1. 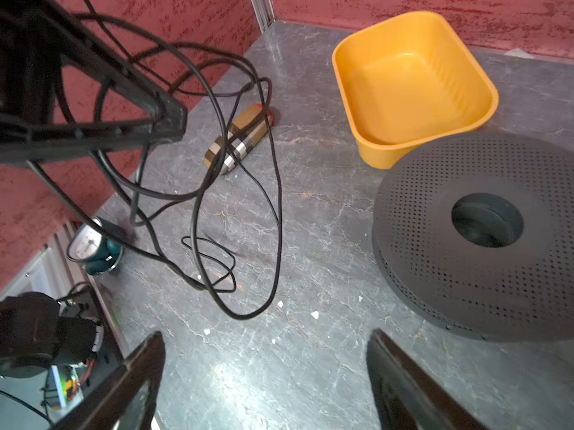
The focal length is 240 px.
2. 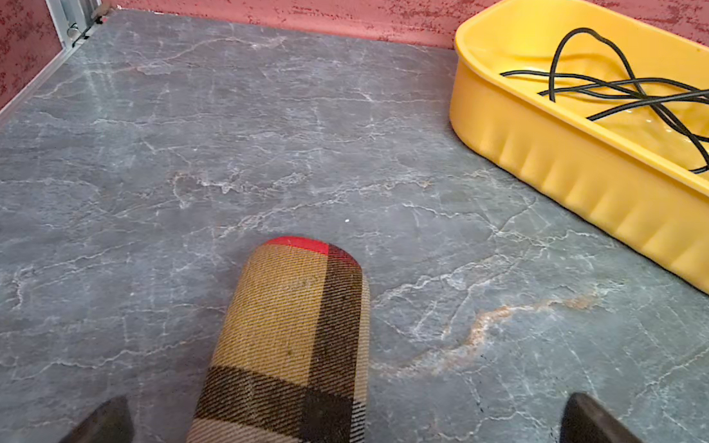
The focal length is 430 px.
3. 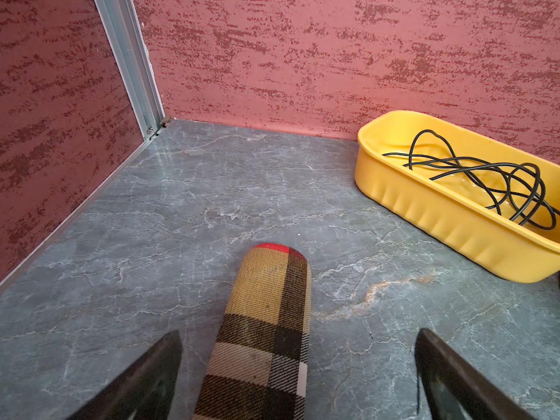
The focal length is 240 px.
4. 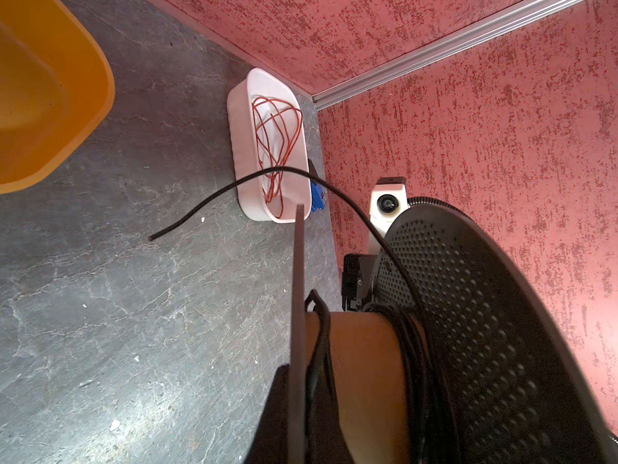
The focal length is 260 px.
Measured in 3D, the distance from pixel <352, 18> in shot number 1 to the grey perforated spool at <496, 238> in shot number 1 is 20 inches.
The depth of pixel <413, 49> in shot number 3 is 13 inches.
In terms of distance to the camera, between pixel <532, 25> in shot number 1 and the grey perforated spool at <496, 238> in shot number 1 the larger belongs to pixel <532, 25> in shot number 1.
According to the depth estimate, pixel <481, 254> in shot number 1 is 10 inches from the camera.
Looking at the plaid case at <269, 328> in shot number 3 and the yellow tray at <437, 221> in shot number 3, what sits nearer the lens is the plaid case.
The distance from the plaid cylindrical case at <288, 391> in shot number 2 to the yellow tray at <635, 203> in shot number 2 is 8 inches.
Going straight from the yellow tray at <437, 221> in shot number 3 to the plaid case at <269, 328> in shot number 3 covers 8 inches.
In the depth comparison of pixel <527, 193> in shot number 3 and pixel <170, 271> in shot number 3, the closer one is pixel <170, 271> in shot number 3.
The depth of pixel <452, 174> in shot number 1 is 11 inches.
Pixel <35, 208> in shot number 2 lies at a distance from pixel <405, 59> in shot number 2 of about 12 inches.
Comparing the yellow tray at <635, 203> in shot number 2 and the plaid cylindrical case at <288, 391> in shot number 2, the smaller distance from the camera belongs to the plaid cylindrical case.
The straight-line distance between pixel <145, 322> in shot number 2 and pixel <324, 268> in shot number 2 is 4 inches.
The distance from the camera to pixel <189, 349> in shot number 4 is 14 inches.
